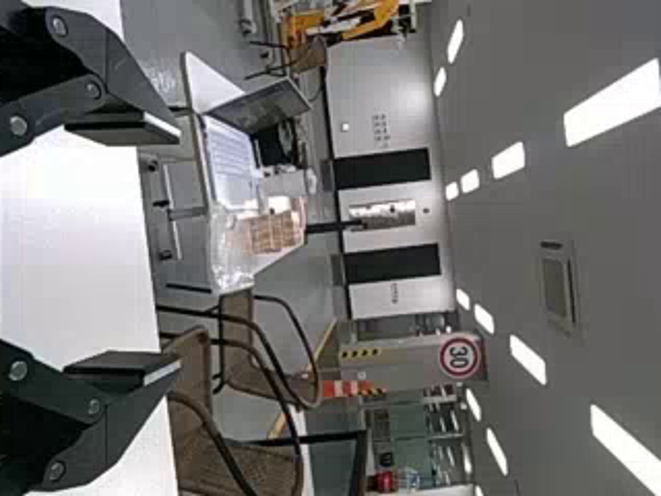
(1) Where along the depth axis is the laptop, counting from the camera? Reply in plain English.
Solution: Close to 1.23 m.
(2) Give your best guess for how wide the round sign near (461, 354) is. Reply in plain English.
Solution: Somewhere near 0.43 m.
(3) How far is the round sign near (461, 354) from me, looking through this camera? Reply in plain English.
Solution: Estimated at 4.88 m.
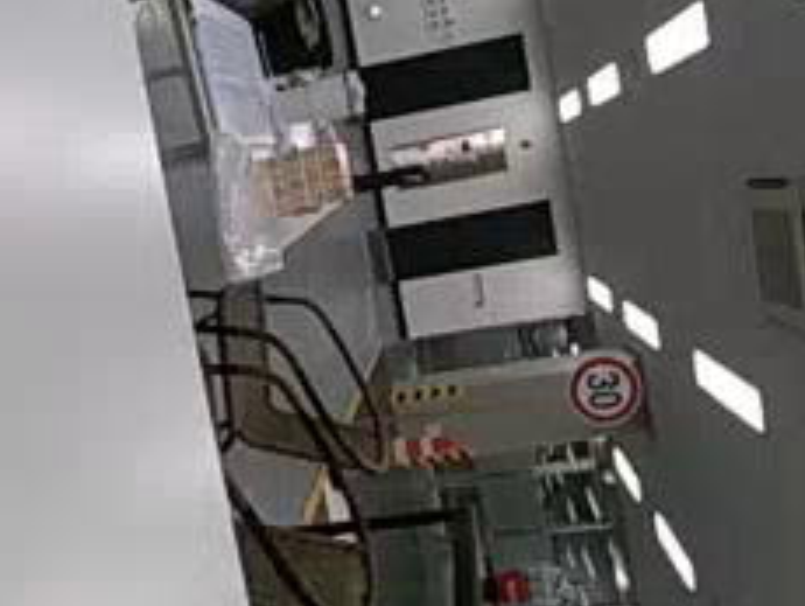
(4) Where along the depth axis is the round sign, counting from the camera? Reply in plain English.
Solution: Close to 4.76 m.
